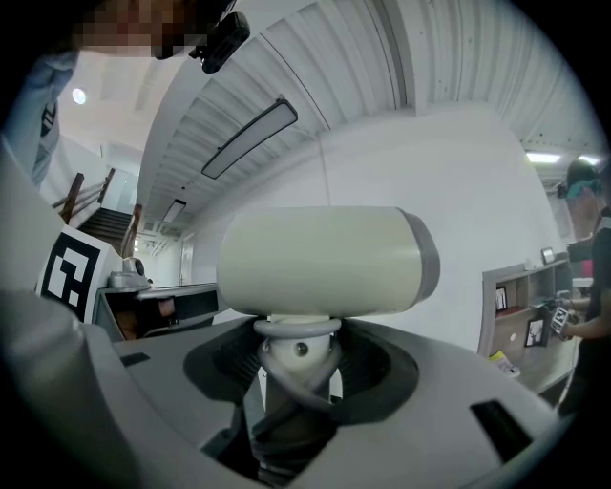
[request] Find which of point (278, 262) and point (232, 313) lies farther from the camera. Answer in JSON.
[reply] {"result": "point (232, 313)"}
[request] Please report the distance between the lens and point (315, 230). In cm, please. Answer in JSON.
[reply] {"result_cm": 6.7}
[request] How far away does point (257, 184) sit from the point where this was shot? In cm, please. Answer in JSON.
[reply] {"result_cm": 177.5}
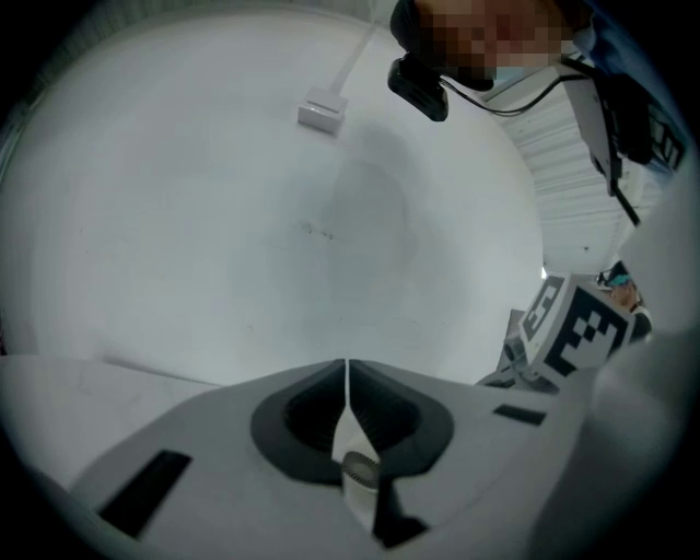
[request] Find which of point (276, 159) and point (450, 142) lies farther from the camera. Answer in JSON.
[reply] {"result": "point (450, 142)"}
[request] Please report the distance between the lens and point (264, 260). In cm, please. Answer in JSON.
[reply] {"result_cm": 25.8}
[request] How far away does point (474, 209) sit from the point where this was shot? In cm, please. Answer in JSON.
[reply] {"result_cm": 45.9}
